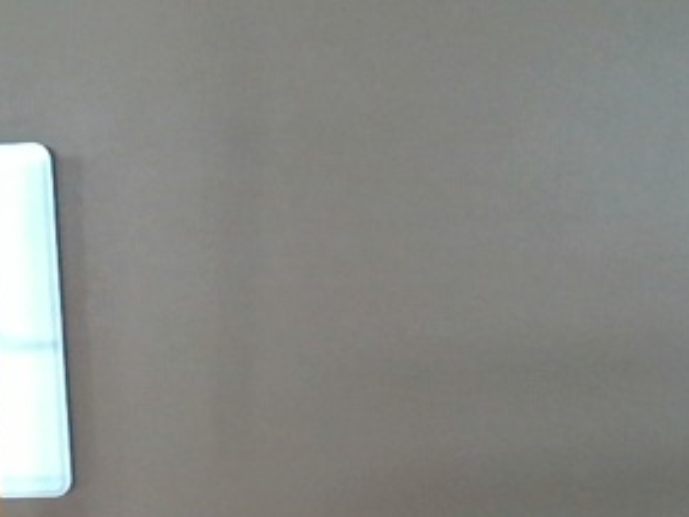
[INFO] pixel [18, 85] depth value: 62.7cm
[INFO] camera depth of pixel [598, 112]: 66.2cm
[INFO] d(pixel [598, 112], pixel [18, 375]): 42.8cm
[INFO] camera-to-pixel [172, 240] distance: 63.6cm
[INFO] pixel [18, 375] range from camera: 62.3cm
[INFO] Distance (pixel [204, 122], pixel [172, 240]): 8.1cm
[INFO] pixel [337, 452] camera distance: 64.6cm
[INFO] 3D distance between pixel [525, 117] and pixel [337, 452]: 25.7cm
